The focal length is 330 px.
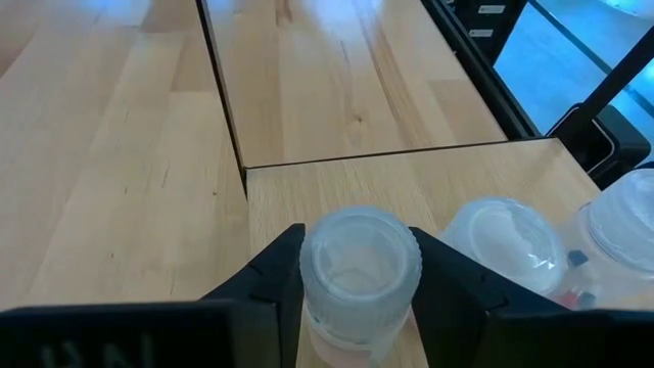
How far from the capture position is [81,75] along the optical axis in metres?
0.29

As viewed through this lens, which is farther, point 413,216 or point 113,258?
point 113,258

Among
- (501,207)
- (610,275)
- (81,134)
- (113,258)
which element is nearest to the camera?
(501,207)

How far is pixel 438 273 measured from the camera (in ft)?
0.25

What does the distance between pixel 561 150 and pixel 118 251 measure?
0.927 feet

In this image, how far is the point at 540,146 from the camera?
212 millimetres

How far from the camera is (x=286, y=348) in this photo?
63 mm

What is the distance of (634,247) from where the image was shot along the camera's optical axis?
11.1 centimetres

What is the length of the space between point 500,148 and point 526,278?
0.441 ft

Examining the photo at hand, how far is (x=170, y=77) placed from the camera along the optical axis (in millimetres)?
299

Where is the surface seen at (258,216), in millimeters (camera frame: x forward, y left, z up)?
(165, 36, -14)

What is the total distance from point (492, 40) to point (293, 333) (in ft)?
2.25

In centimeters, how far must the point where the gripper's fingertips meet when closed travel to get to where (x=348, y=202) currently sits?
6.6

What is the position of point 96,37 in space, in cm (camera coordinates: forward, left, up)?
(32.9, 23.5, 15.1)

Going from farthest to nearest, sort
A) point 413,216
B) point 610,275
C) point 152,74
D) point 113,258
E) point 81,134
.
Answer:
point 152,74 > point 81,134 > point 113,258 > point 413,216 > point 610,275

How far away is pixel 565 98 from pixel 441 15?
5.504ft

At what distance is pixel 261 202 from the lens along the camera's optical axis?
17.0cm

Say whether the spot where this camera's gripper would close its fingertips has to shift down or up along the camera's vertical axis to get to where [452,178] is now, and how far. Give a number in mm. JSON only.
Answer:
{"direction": "up", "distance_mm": 24}

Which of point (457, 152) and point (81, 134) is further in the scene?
point (81, 134)

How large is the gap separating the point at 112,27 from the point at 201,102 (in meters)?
0.17

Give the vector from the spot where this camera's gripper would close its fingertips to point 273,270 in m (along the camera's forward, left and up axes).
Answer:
(-0.036, 0.023, 0.001)

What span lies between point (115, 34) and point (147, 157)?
18.7cm

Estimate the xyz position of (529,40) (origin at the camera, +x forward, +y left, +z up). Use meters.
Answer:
(2.027, -1.237, 0.909)

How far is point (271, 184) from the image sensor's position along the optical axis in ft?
0.58

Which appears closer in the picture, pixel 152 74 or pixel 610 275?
pixel 610 275

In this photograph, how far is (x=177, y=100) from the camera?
0.28 metres

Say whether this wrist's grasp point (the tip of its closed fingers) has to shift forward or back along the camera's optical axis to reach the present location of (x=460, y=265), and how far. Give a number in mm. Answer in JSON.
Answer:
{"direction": "back", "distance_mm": 33}
